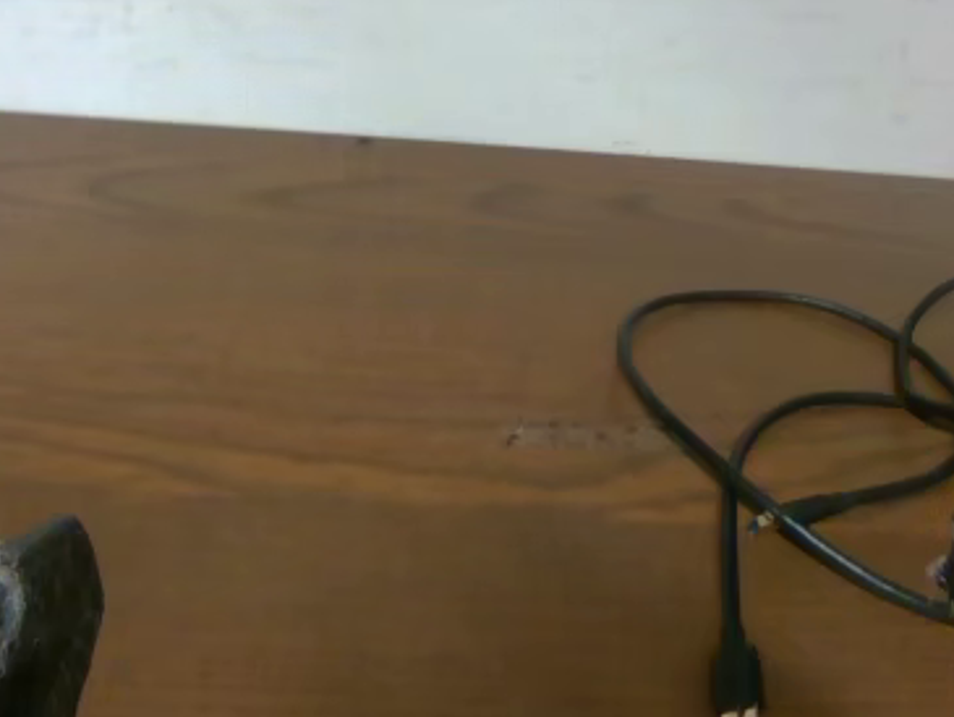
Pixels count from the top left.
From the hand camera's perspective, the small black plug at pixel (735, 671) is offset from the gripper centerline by 152 millimeters down.
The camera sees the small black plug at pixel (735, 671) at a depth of 270 millimeters.
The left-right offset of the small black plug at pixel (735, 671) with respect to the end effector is 75 millimeters to the right.
